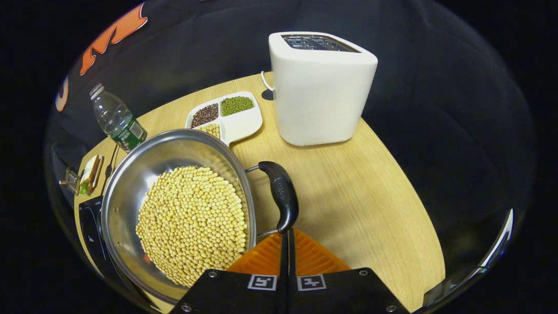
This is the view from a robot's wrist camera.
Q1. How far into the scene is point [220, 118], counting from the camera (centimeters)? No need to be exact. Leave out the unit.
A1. 31

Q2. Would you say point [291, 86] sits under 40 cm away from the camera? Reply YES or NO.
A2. YES

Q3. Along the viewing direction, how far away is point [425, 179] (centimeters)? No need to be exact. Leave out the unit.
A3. 45

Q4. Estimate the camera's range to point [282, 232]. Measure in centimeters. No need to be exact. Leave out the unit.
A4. 13

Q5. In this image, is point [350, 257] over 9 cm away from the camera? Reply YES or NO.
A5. YES

